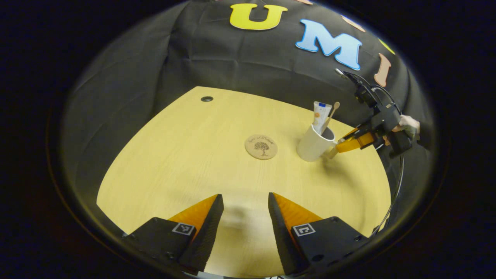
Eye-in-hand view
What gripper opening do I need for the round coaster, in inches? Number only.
4.0

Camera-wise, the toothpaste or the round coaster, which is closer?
toothpaste

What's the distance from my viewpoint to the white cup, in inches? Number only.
12.2

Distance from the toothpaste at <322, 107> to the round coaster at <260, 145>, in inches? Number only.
8.9

